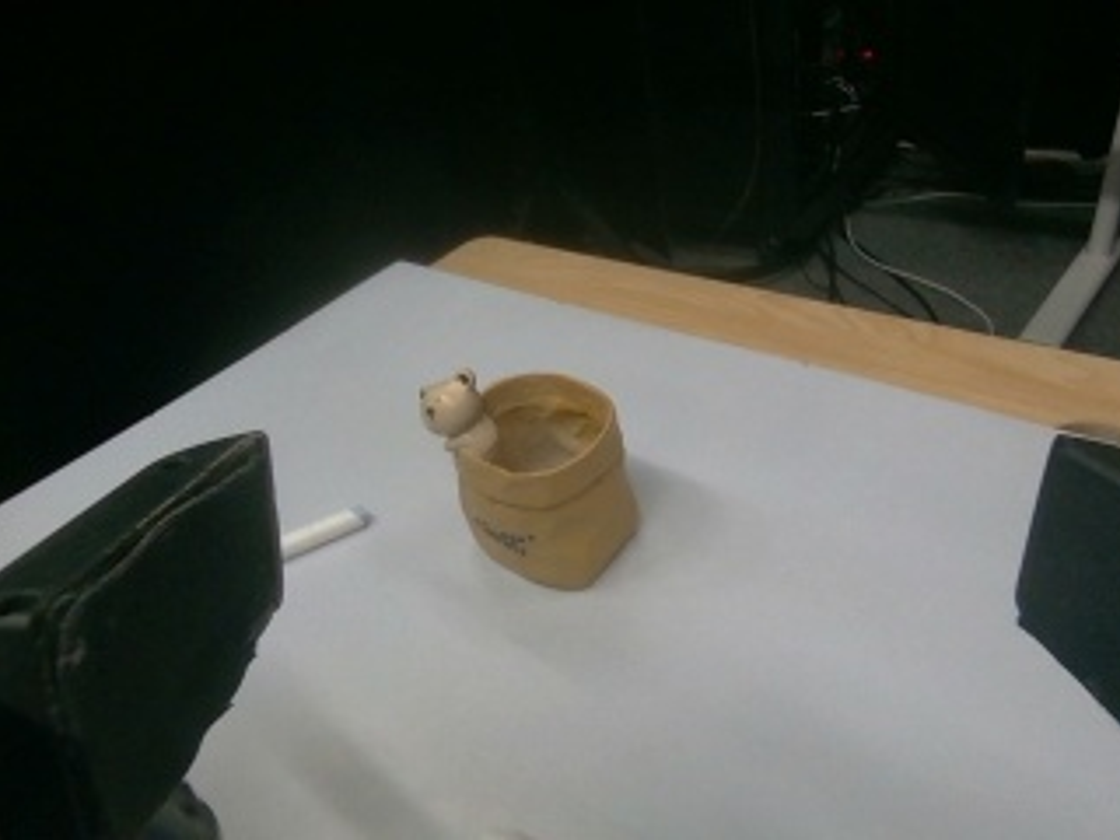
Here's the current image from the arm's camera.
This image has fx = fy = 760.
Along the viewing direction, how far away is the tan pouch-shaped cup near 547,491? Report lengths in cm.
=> Its depth is about 31.7 cm.
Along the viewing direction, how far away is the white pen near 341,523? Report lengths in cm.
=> Its depth is about 41.2 cm.
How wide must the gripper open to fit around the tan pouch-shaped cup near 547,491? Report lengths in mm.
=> Close to 75 mm.
